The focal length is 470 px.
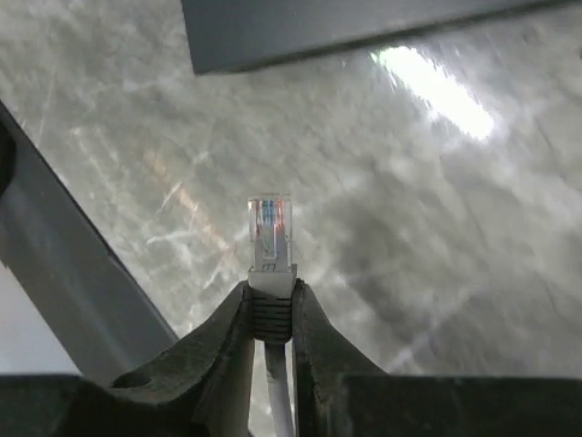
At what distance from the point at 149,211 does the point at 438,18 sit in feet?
0.542

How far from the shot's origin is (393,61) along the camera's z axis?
0.137 metres

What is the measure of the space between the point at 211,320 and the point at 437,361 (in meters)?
0.085

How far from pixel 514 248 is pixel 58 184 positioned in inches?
9.93

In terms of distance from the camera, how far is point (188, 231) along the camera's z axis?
0.714 feet

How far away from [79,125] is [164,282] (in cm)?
9.4

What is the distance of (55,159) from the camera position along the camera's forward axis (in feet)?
0.909

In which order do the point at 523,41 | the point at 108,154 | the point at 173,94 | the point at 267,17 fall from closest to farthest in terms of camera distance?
the point at 523,41 → the point at 267,17 → the point at 173,94 → the point at 108,154

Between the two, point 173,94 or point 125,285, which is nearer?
point 173,94

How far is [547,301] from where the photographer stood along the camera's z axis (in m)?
0.128

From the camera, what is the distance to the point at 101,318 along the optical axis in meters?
0.289

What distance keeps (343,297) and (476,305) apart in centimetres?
4.8

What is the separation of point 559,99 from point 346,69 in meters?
0.060

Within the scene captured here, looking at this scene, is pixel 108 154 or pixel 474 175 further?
pixel 108 154

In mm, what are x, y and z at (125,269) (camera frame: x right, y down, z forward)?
(-92, 28, 263)

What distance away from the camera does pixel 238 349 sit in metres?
0.096

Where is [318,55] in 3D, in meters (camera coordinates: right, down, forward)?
(0.009, -0.051, 0.151)

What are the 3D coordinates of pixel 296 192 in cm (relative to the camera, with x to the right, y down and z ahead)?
(0.2, -0.9, 17.2)

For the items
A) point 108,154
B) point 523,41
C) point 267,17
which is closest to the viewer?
point 523,41

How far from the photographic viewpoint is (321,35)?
5.04 inches

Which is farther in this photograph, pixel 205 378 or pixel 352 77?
pixel 352 77

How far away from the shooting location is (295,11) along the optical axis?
0.427 ft

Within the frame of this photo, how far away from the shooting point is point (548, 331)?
130 mm
